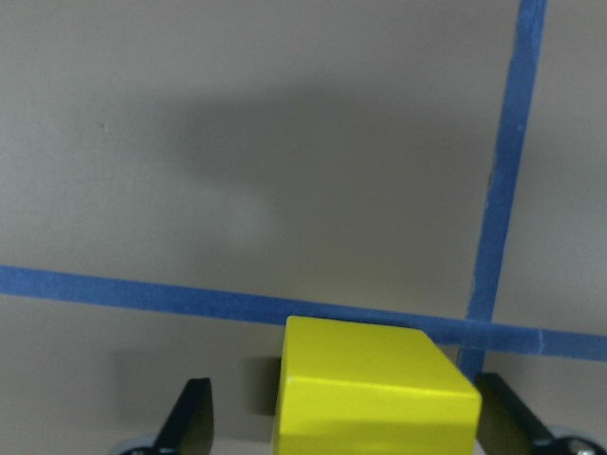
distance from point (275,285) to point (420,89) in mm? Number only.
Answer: 92
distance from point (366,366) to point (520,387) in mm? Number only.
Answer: 87
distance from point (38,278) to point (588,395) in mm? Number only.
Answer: 222
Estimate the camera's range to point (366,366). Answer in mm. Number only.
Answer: 130
